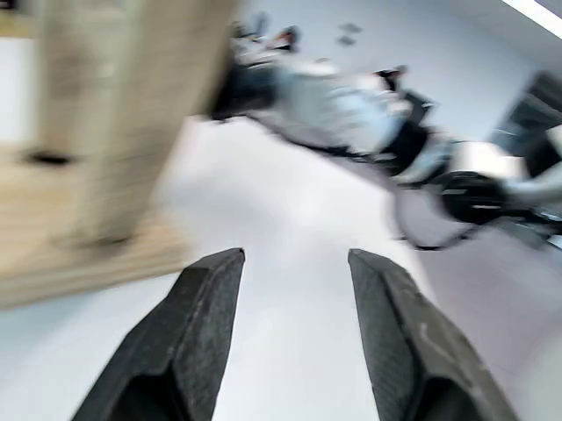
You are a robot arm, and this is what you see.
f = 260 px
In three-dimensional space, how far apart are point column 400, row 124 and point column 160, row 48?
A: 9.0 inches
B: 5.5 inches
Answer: A
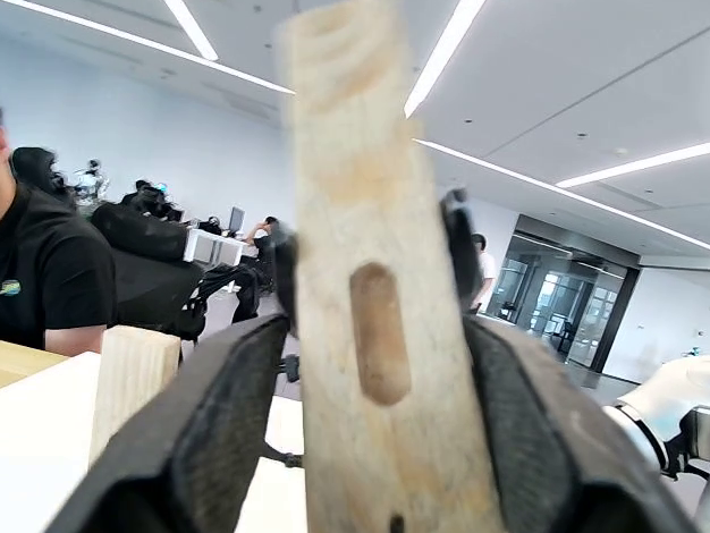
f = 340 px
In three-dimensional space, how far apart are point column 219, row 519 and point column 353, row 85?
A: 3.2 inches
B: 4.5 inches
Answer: B
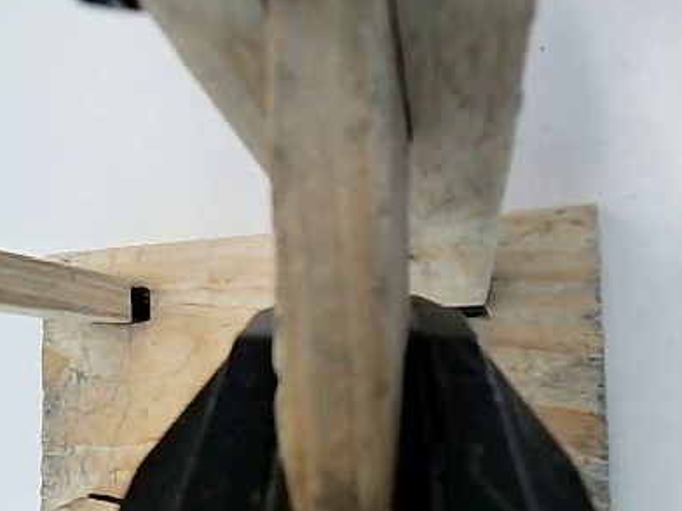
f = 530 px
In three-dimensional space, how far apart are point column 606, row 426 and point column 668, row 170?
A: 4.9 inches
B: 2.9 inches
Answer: B
